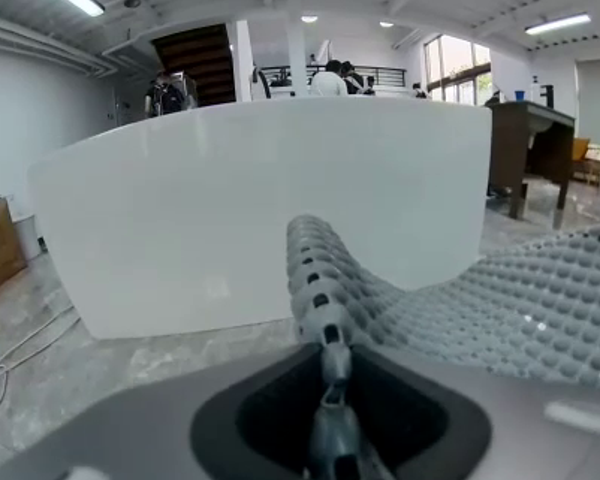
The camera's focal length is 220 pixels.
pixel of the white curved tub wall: (265, 210)
